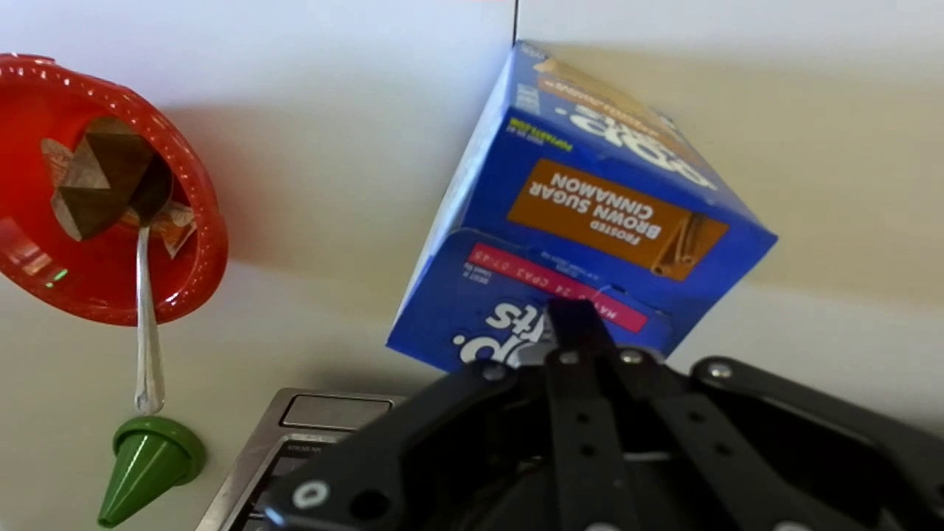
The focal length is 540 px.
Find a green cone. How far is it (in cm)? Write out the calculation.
Pixel: (151, 465)
Opposite edges: (117, 429), (158, 497)
Size in pixels = √((158 - 117)² + (497 - 429)²) = 79 px
Actual size ≈ 6.3 cm
Distance from the camera = focal length · actual size / size in pixels = 540 · 6.3 / 79 = 43.1 cm
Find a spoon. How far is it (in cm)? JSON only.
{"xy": [147, 346], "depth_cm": 30.8}
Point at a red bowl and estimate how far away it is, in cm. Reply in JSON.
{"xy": [202, 220], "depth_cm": 27.7}
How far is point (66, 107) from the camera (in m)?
0.293
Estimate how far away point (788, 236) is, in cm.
30.3
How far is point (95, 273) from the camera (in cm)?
32.1
